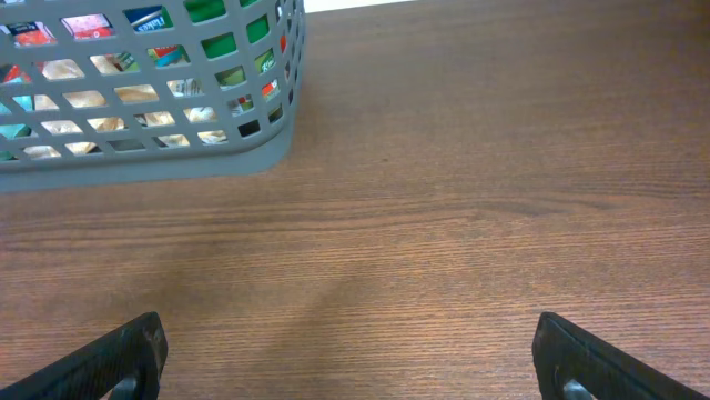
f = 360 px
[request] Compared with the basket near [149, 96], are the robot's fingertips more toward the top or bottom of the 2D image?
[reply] bottom
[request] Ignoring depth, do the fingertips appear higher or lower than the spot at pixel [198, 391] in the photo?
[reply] higher
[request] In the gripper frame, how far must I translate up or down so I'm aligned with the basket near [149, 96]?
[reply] up 0.032 meters
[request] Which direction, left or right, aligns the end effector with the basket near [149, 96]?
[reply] left
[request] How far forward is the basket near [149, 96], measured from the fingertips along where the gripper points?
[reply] 0.185 meters
